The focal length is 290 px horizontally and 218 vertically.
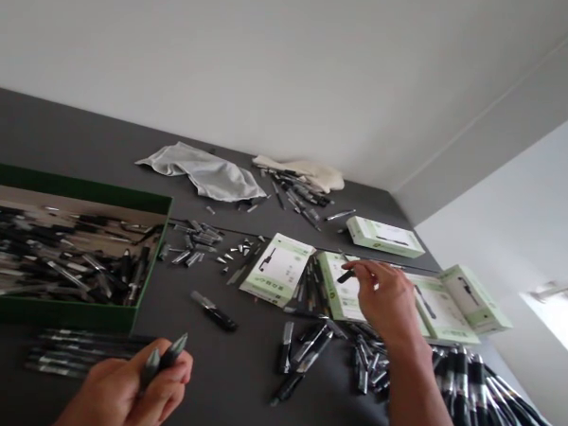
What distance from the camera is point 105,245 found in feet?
1.24

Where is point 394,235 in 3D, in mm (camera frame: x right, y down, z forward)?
(232, 65, 652)

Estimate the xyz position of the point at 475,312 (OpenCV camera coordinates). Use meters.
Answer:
(0.313, 0.217, 0.495)

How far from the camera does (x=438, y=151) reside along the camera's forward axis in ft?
2.83

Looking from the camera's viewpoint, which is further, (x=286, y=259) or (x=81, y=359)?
(x=286, y=259)

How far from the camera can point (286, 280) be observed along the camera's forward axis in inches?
16.66

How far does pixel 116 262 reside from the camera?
349 mm

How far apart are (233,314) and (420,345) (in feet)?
0.72

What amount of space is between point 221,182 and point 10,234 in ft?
1.21

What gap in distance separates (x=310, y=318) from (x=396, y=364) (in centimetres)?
12.6

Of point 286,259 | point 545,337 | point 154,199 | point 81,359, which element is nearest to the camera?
point 81,359

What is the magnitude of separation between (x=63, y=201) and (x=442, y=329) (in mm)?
635

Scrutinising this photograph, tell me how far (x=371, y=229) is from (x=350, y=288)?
21.0 centimetres

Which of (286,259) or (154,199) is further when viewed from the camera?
(286,259)

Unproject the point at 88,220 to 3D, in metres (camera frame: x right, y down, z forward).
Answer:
(-0.290, 0.013, 0.407)

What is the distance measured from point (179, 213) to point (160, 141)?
0.33 meters

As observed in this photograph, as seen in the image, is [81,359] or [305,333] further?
[305,333]

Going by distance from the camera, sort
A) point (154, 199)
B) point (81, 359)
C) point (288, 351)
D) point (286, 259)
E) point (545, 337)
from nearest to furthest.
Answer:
1. point (81, 359)
2. point (288, 351)
3. point (154, 199)
4. point (286, 259)
5. point (545, 337)

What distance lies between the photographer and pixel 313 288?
46.4 cm

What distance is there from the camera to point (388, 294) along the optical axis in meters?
0.36

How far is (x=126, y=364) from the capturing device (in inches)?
6.77

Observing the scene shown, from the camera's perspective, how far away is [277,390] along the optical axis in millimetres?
292

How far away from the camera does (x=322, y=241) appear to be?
573 millimetres
